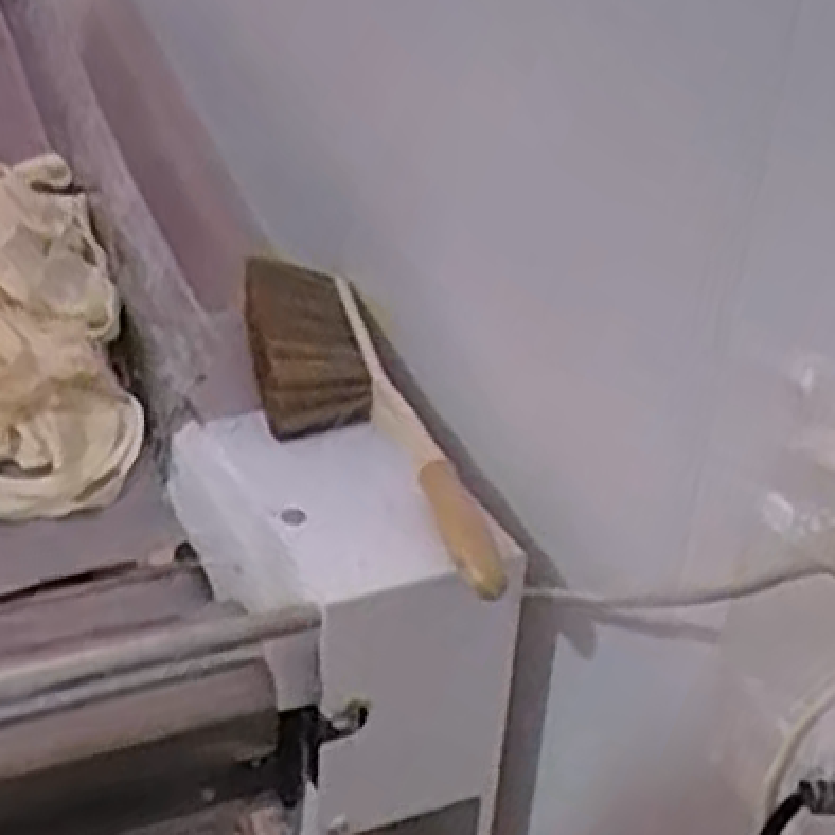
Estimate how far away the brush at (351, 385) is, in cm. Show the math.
Edge pixels: (285, 261), (485, 600)
Actual span across the view ~ 24.3 cm
Span in pixels = sqrt((485 - 285)**2 + (600 - 261)**2) = 394 px
Focal length ~ 1360 px
Distance = focal length * actual span / span in pixels = 1360 * 24.3 / 394 = 83.9 cm
